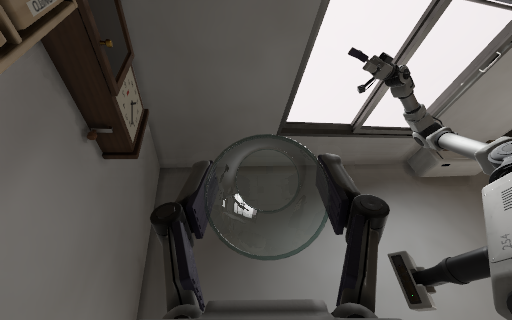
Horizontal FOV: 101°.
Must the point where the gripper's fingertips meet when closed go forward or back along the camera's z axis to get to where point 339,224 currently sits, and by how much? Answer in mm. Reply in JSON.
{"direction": "back", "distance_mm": 30}

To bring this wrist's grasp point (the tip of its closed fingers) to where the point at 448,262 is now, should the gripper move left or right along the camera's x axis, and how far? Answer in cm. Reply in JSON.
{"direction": "right", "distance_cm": 50.9}

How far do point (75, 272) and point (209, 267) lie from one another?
842 mm

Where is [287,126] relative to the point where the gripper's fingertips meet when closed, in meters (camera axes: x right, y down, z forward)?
(0.244, -0.280, 1.551)

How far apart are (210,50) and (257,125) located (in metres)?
0.602

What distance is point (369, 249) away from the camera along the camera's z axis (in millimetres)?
82

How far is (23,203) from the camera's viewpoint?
428 mm

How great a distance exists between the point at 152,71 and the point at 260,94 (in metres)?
0.623

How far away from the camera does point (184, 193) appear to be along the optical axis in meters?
0.111

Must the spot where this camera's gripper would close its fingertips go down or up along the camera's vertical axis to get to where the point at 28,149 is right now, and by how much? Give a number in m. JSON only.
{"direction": "up", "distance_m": 0.035}

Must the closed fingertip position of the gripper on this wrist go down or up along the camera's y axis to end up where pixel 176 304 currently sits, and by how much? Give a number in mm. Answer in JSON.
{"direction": "down", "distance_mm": 36}

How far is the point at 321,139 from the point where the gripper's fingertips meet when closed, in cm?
174.4

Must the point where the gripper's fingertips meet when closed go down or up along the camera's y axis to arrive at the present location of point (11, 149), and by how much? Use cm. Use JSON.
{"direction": "up", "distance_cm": 3.3}

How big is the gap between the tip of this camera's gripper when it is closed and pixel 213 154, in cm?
161.7

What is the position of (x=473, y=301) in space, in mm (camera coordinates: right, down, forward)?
(1517, 987, 1479)

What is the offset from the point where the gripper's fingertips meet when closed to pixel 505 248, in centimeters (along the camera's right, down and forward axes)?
(45.6, 15.1, 25.7)

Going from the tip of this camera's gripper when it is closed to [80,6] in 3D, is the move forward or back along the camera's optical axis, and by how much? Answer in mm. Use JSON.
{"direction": "forward", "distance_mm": 307}

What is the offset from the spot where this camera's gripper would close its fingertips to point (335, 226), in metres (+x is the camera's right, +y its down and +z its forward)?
(0.035, 0.021, -0.027)

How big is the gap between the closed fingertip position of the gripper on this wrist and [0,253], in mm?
545

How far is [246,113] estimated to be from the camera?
1.447 metres
